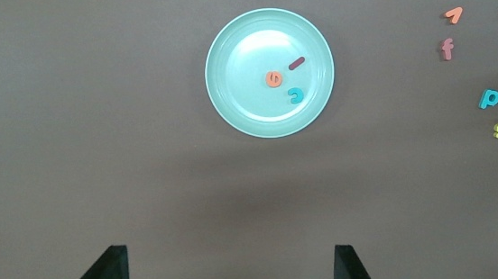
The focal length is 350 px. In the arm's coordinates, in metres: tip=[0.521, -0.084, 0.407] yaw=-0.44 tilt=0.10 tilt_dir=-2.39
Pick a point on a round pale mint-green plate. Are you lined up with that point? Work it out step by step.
Round pale mint-green plate: pixel (261, 42)
Going straight down, the gripper lands at: (257, 113)
Gap right in the picture ≈ 0.007 m
Gap up in the picture ≈ 0.110 m
Picture right, in the arm's axes = (cos(yaw), sin(yaw)) = (cos(-0.44), sin(-0.44)) = (0.905, -0.426)
Picture up, in the arm's axes = (-sin(yaw), cos(yaw)) = (0.426, 0.905)
Move = gap right × picture right + gap up × picture up = 0.007 × (0.905, -0.426) + 0.110 × (0.426, 0.905) = (0.053, 0.097) m
New position = tip + move = (0.521, -0.084) + (0.053, 0.097) = (0.574, 0.013) m
Distance to move = √(0.053² + 0.097²) = 0.111 m
Lined up (within 0.02 m)? 0.111 ≥ 0.02, so no
